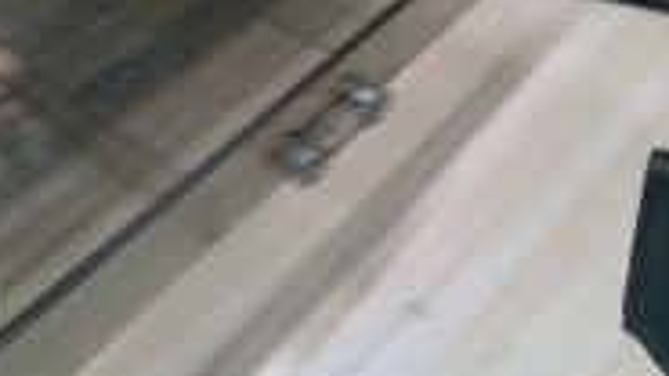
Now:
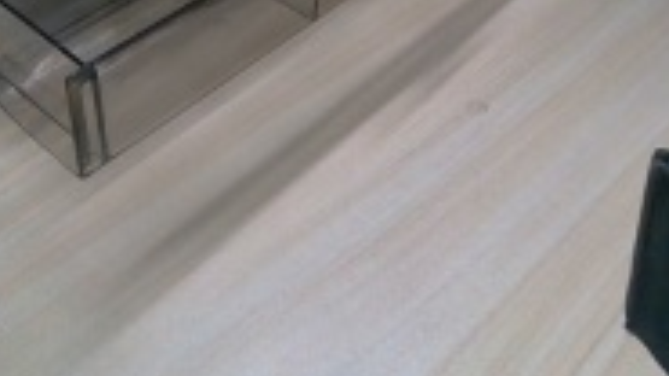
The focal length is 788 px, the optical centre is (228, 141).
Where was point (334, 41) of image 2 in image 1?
[258, 221]
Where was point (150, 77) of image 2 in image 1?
out of view
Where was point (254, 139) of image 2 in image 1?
[162, 367]
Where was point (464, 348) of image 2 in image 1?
out of view
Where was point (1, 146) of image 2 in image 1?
out of view
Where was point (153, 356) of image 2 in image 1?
out of view
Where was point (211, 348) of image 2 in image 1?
out of view
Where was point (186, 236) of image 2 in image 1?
out of view
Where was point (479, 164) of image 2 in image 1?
out of view
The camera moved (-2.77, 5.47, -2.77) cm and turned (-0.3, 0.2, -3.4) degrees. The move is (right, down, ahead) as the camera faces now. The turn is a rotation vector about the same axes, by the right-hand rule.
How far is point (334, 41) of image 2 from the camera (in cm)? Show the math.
Same point in image 1: (258, 221)
Lens distortion: small
With the camera's turn undone = (258, 221) rotated by (0.3, -0.2, 3.4) degrees = (251, 218)
Parallax in y = 218 - 41 = 177 px
Pixels from centre = 218 - 141 = 77 px
Depth = (focal length * move down - pixels from centre * move ahead) / parallax = (788 * 5.47 - 77 * (-2.77)) / 177 = (4310.36 - (-213.29)) / 177 = 4523.65 / 177 = 25.6 cm
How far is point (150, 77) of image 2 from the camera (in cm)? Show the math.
Same point in image 1: out of view, so can't triangulate
Depth by eye ≈ 17.0 cm
